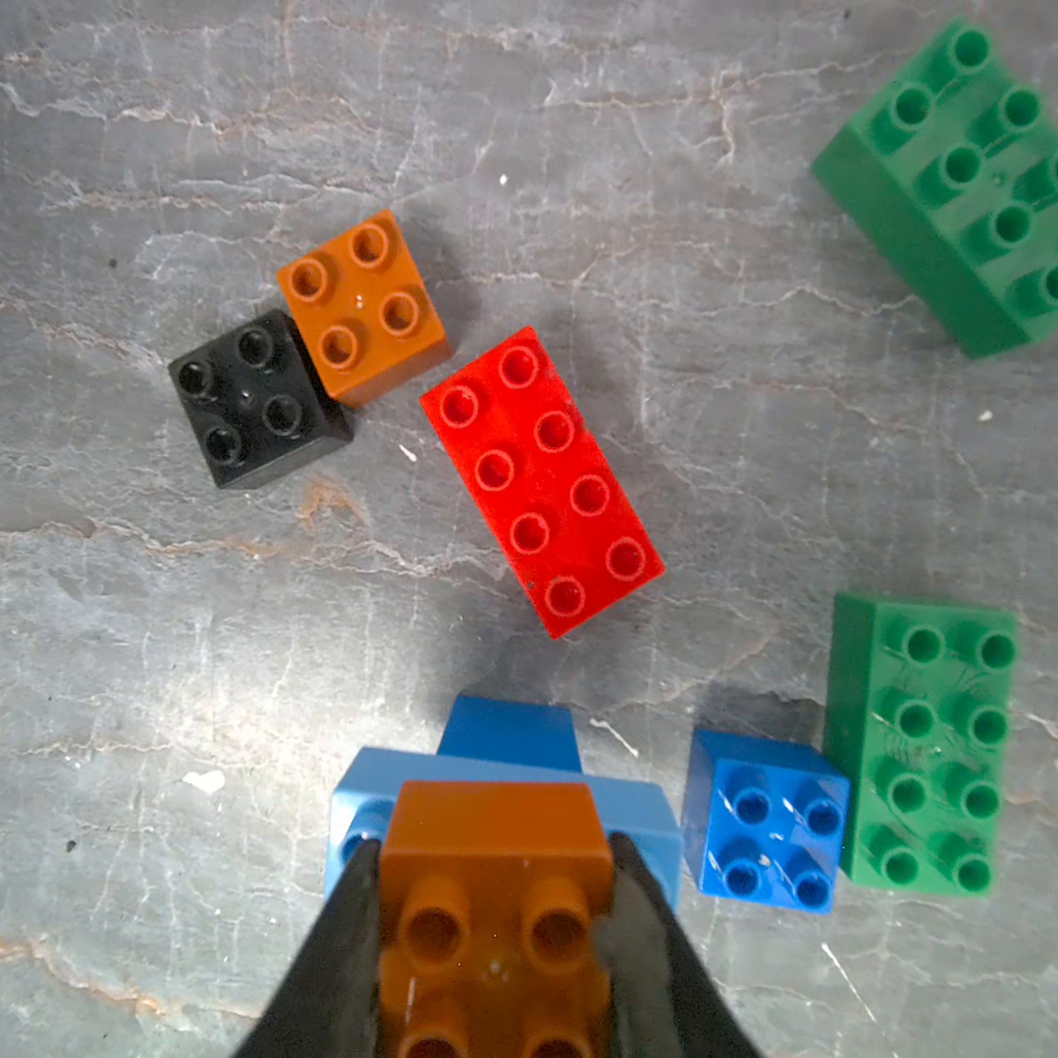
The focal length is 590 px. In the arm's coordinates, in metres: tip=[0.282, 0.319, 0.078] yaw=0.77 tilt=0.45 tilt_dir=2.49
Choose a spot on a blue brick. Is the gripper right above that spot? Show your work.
Blue brick: pixel (505, 727)
Spot straight below the gripper: (497, 864)
Gap right in the image ≈ -0.001 m
Gap up in the image ≈ 0.004 m
Image right, in the arm's axes = (cos(yaw), sin(yaw)) = (cos(0.77), sin(0.77)) = (0.718, 0.696)
Image up, in the arm's axes = (-sin(yaw), cos(yaw)) = (-0.696, 0.718)
Move = gap right · image right + gap up · image up = -0.001 · (0.718, 0.696) + 0.004 · (-0.696, 0.718) = (-0.004, 0.002) m
Target = tip + move = (0.282, 0.319) + (-0.004, 0.002) = (0.278, 0.321) m
Length of the move = √((-0.004)² + 0.002²) = 0.004 m
Lined up (within 0.02 m)? 0.004 < 0.02, so yes
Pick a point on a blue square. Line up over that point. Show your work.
Blue square: pixel (768, 821)
Spot straight below the gripper: (497, 864)
Gap right in the image ≈ 0.060 m
Gap up in the image ≈ -0.013 m (as if seen from straight overhead; perspective puts the point's pixel above the landing spot)
Image right, in the arm's axes = (cos(yaw), sin(yaw)) = (cos(0.77), sin(0.77)) = (0.718, 0.696)
Image up, in the arm's axes = (-sin(yaw), cos(yaw)) = (-0.696, 0.718)
Move = gap right · image right + gap up · image up = 0.060 · (0.718, 0.696) + (-0.013) · (-0.696, 0.718) = (0.052, 0.032) m
Target = tip + move = (0.282, 0.319) + (0.052, 0.032) = (0.334, 0.351) m
Length of the move = √(0.052² + 0.032²) = 0.061 m
Lined up to begin with (within 0.02 m)? 0.061 ≥ 0.02, so no
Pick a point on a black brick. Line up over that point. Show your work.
Black brick: pixel (249, 402)
Spot straight below the gripper: (497, 864)
Gap right in the image ≈ -0.064 m
Gap up in the image ≈ 0.078 m
Image right, in the arm's axes = (cos(yaw), sin(yaw)) = (cos(0.77), sin(0.77)) = (0.718, 0.696)
Image up, in the arm's axes = (-sin(yaw), cos(yaw)) = (-0.696, 0.718)
Move = gap right · image right + gap up · image up = -0.064 · (0.718, 0.696) + 0.078 · (-0.696, 0.718) = (-0.100, 0.011) m
Target = tip + move = (0.282, 0.319) + (-0.100, 0.011) = (0.182, 0.330) m
Length of the move = √((-0.100)² + 0.011²) = 0.101 m
Lined up to begin with (within 0.02 m)? 0.101 ≥ 0.02, so no
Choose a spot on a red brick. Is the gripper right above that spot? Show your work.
Red brick: pixel (539, 480)
Spot straight below the gripper: (497, 864)
Gap right in the image ≈ 0.005 m
Gap up in the image ≈ 0.060 m
Image right, in the arm's axes = (cos(yaw), sin(yaw)) = (cos(0.77), sin(0.77)) = (0.718, 0.696)
Image up, in the arm's axes = (-sin(yaw), cos(yaw)) = (-0.696, 0.718)
Move = gap right · image right + gap up · image up = 0.005 · (0.718, 0.696) + 0.060 · (-0.696, 0.718) = (-0.038, 0.047) m
Target = tip + move = (0.282, 0.319) + (-0.038, 0.047) = (0.244, 0.366) m
Length of the move = √((-0.038)² + 0.047²) = 0.060 m
Lined up (within 0.02 m)? 0.060 ≥ 0.02, so no
